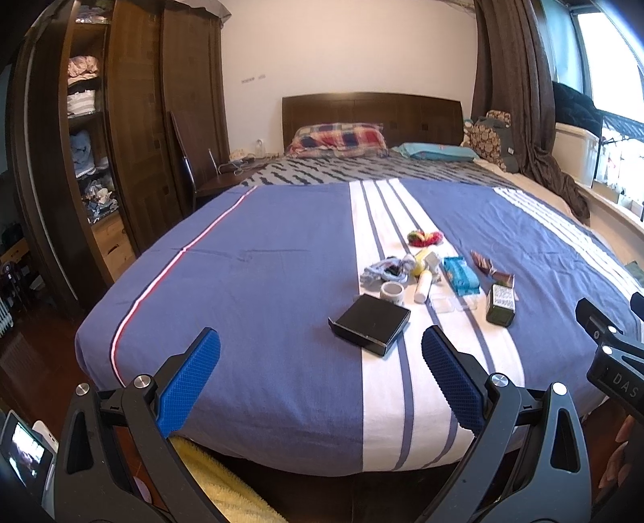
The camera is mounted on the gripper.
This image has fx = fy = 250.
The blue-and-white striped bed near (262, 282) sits 41.0 cm from the camera.
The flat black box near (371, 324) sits 28.3 cm from the camera.
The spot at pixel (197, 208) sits 149.0 cm from the camera.
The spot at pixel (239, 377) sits 25.4 cm from the camera.
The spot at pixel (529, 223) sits 57.2 cm from the camera.
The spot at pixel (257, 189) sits 94.2 cm from the camera.
